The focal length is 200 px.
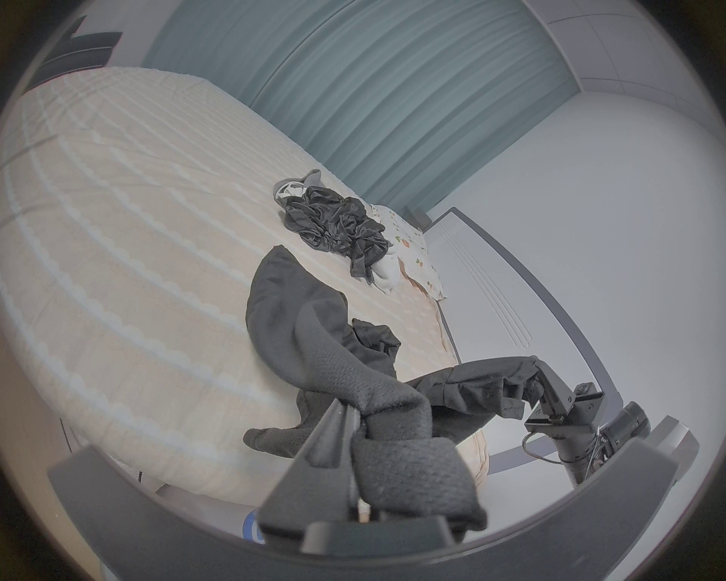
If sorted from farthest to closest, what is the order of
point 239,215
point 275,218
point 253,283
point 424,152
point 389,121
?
point 424,152, point 389,121, point 275,218, point 239,215, point 253,283

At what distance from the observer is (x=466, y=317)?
0.79 m

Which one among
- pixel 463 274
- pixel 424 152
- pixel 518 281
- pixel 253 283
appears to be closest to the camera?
pixel 253 283

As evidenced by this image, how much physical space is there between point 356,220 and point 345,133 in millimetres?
1220

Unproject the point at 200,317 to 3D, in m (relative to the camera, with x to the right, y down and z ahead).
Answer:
(-0.198, 0.033, 0.198)

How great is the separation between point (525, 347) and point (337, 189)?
1111mm

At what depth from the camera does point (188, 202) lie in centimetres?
25.7

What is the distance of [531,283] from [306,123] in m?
1.75

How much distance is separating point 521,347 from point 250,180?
981 millimetres

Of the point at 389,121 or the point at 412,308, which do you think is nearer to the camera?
the point at 412,308

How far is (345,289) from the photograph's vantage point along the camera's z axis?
0.48 m

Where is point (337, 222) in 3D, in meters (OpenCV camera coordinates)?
(-0.064, -0.185, 0.513)

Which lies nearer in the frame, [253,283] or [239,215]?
[253,283]

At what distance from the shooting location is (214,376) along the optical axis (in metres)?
0.17

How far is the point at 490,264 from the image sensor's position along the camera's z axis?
2.730 ft

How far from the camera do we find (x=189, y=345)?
0.561ft

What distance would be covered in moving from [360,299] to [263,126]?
1.08m

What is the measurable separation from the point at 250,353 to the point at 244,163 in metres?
0.55

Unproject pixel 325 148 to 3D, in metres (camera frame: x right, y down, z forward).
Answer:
(-0.282, -1.113, 1.323)

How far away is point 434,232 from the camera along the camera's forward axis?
1.33m

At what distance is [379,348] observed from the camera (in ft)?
1.23

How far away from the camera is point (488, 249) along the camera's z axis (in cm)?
88.3

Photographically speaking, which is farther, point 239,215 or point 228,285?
point 239,215
